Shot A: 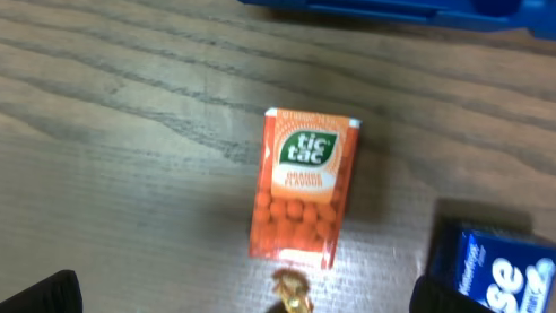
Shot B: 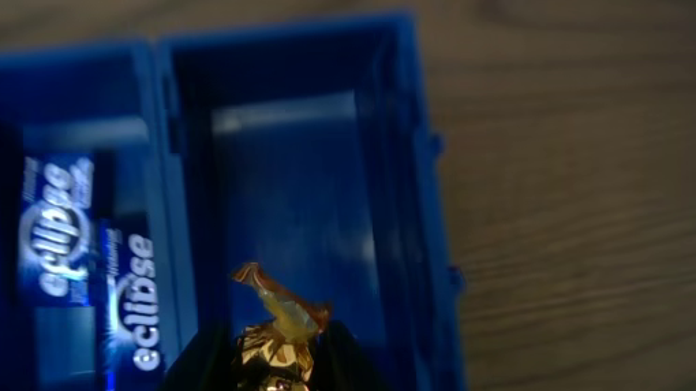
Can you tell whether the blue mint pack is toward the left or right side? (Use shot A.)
right
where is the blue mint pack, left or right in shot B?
left
